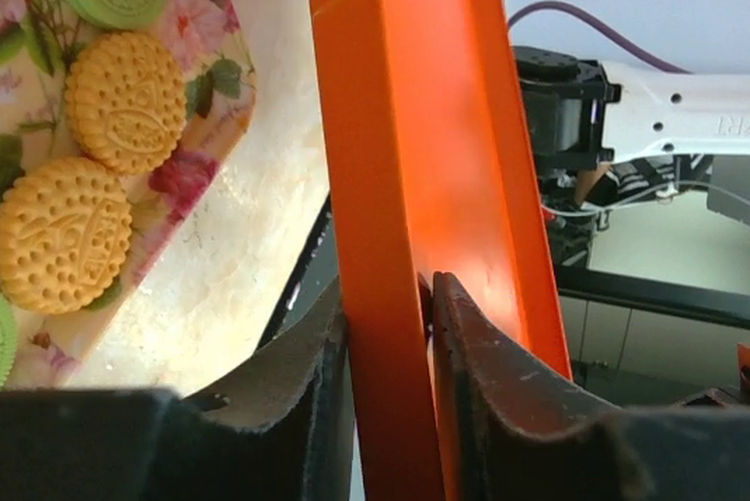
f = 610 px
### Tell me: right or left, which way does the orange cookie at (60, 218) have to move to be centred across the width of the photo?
right

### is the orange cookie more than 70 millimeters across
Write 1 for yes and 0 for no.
0

